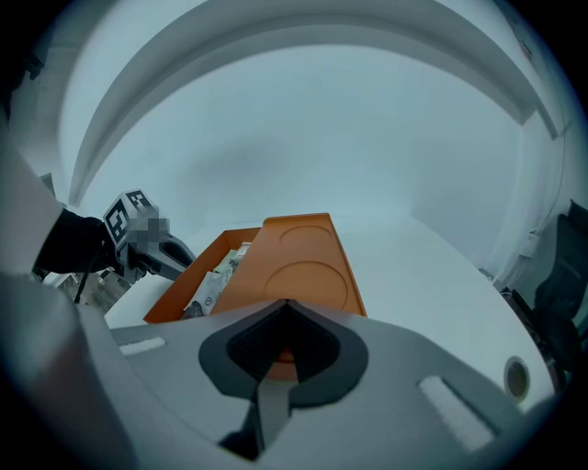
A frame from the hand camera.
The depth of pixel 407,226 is 14 inches.
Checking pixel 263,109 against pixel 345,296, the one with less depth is pixel 345,296.
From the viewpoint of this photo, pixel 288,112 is 13 inches away.
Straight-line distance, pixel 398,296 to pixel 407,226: 11 inches.
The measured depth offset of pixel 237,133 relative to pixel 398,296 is 8 inches.
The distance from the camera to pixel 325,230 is 9 inches.
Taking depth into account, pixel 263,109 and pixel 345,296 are 19 inches apart.
